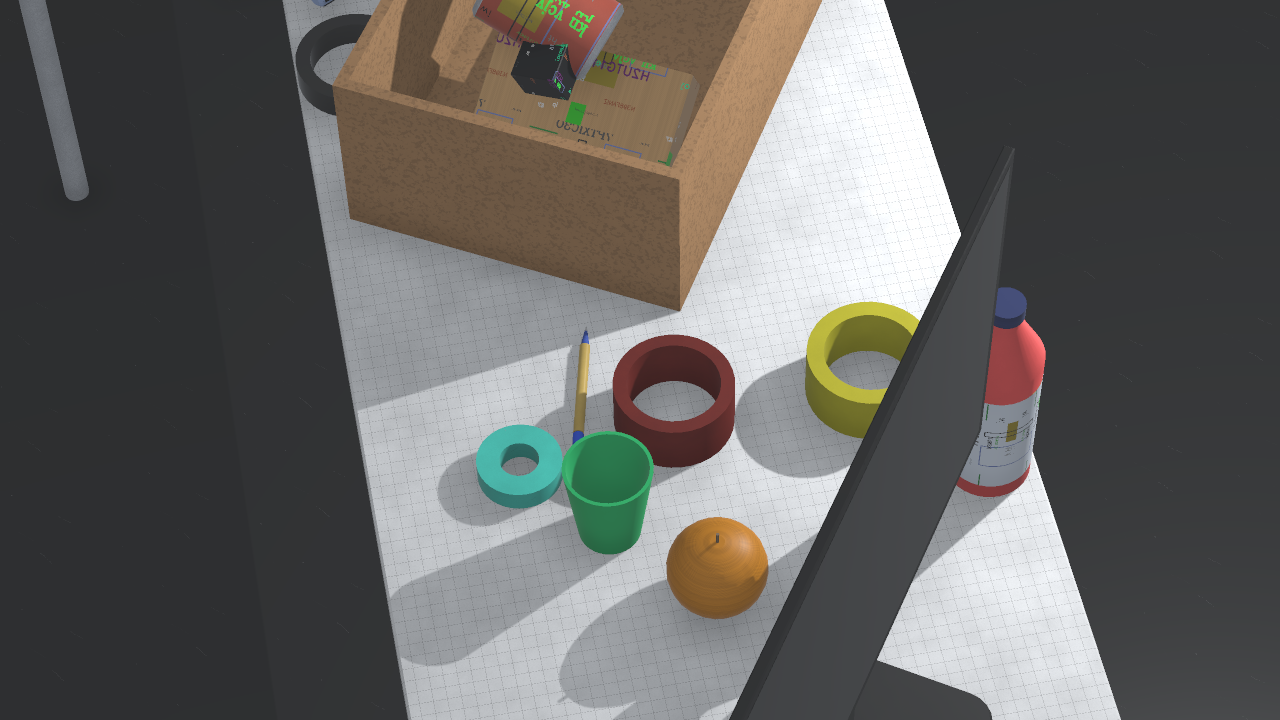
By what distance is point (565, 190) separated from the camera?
8.606 ft

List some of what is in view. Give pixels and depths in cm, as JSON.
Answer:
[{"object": "cup", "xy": [608, 489], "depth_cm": 256.3}]

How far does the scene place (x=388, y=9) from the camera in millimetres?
2676

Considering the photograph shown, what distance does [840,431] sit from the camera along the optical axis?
261.6cm

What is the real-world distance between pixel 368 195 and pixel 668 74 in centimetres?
27.5

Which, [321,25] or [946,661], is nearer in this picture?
[946,661]

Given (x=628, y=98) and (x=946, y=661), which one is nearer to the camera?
(x=946, y=661)

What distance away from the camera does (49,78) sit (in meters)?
3.616

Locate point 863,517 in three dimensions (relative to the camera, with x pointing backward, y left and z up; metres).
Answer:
(-2.102, -0.145, -0.102)

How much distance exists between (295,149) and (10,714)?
31.99 inches

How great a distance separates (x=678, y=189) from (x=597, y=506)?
27.2 cm

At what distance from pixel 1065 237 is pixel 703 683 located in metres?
1.387

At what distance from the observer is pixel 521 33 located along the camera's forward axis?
270.4 cm

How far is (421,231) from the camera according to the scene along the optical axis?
2.738 metres

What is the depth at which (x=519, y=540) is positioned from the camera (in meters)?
2.558

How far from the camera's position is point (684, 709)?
2.462 m

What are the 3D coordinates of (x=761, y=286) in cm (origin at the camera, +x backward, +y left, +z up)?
(-271.0, -10.2, 6.2)

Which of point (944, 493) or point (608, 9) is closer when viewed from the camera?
point (944, 493)
